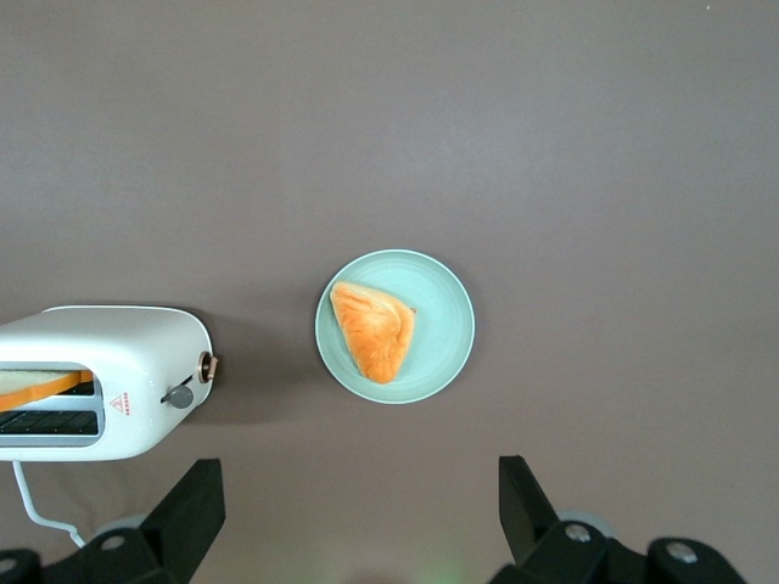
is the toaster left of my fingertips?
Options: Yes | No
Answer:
Yes
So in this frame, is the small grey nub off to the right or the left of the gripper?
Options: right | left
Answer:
left
